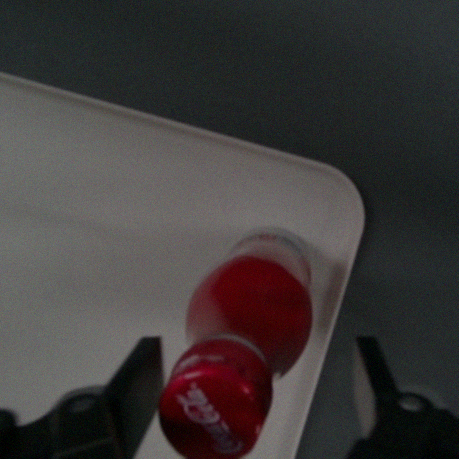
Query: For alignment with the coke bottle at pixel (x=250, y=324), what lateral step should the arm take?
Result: 0.2 cm to the left.
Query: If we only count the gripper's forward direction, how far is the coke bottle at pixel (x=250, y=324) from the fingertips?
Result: 1.5 cm.
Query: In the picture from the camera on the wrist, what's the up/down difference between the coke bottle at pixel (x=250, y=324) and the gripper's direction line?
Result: 0.5 cm up.
